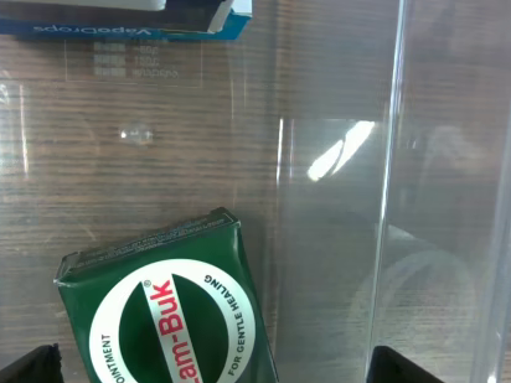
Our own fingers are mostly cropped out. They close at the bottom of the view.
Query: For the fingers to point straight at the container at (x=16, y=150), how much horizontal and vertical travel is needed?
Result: 7 cm to the left and 3 cm up to line up with the container.
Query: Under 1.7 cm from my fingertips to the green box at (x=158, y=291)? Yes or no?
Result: no
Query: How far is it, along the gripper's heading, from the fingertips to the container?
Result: Around 7 cm to go.
